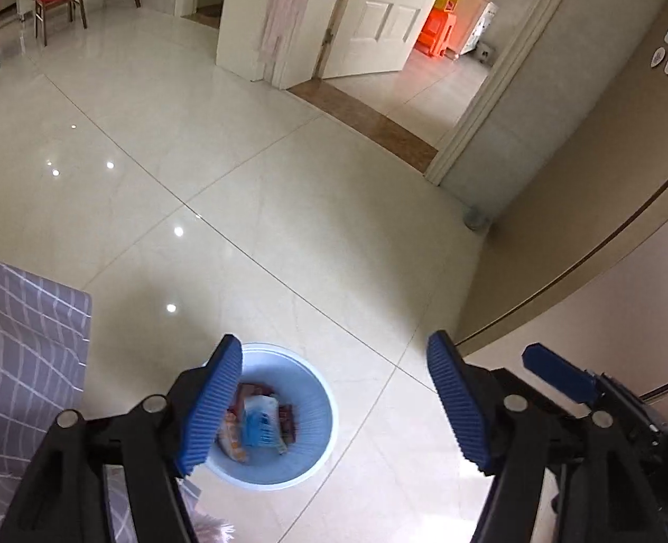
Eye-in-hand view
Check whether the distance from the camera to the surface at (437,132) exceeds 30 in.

yes

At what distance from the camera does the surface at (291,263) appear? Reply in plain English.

Somewhere near 35.4 in.

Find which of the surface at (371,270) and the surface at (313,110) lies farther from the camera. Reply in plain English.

The surface at (313,110) is further.

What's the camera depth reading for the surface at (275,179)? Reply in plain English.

Estimated at 40.9 in.

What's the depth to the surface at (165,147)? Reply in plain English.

Somewhere near 38.3 in.

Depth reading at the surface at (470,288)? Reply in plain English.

The camera is 41.6 in from the surface at (470,288).

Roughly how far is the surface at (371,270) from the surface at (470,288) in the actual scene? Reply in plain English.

Estimated: 14.8 in.

